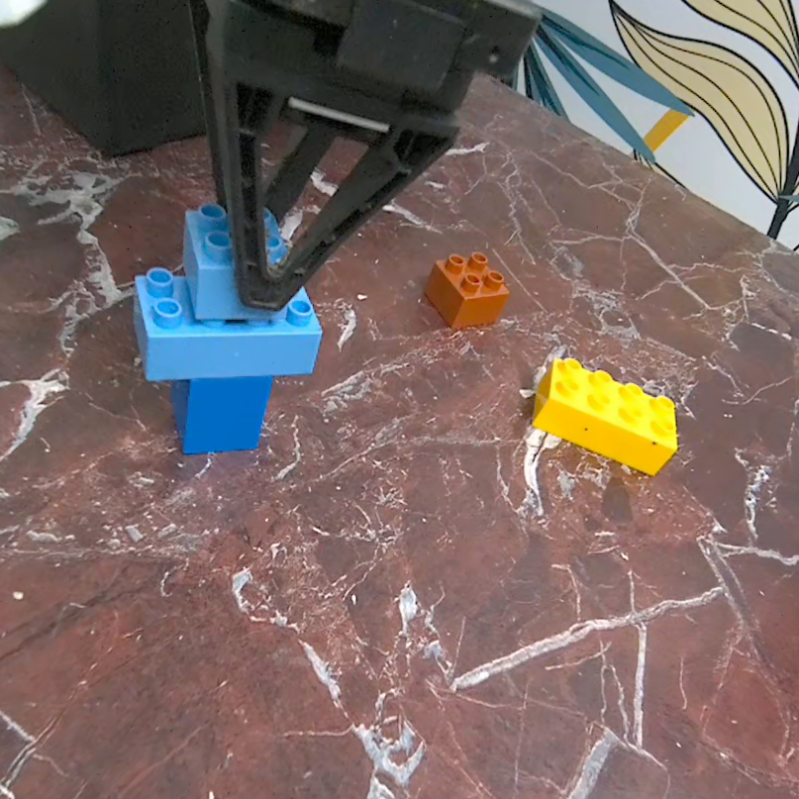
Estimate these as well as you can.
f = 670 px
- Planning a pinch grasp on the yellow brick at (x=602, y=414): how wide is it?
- I'd put it at 3.5 centimeters.
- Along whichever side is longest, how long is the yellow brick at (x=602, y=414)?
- It's 6.9 centimeters long.
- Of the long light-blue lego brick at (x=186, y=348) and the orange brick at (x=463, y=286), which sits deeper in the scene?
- It would be the orange brick.
